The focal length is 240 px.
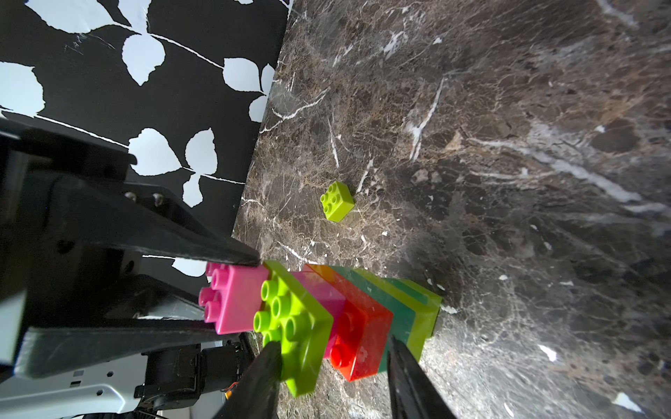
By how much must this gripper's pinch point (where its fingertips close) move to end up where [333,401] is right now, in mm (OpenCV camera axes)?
(0, 130, 150)

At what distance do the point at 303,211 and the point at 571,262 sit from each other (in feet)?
0.951

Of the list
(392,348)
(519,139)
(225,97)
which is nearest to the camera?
(392,348)

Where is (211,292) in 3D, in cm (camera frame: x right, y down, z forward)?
(-6.4, 3.8, 12.4)

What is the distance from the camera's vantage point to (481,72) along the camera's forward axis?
0.604 ft

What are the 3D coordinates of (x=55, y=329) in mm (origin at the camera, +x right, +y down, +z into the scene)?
(-109, 41, 92)

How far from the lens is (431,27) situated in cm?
22.9

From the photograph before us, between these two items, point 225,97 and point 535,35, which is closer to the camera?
point 535,35

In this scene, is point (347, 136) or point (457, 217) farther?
point (347, 136)

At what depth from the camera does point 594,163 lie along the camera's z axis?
128mm

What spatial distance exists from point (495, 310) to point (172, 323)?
0.186 m

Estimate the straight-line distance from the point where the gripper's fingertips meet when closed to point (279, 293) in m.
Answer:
0.038

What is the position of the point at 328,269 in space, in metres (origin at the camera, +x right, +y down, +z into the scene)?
(-0.002, 0.031, 0.143)

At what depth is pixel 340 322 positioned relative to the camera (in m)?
0.108

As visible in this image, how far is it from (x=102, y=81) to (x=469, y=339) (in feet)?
2.293

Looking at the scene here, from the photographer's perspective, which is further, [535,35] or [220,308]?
[535,35]

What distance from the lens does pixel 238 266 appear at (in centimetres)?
12.1

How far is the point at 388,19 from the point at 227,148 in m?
0.475

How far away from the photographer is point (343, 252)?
0.272 metres

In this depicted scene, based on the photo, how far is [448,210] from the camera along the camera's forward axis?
186 mm

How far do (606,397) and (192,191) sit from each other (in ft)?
2.284

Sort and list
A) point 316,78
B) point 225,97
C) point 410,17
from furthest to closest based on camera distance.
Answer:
point 225,97 > point 316,78 > point 410,17

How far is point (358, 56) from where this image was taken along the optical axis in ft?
1.034

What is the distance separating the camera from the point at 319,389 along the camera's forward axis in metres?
0.264

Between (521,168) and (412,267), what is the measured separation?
101mm

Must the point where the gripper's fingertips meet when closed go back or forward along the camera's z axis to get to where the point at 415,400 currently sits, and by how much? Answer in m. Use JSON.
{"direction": "back", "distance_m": 0.031}

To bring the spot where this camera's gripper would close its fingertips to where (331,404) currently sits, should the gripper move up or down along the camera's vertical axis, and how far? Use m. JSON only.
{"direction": "down", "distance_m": 0.133}
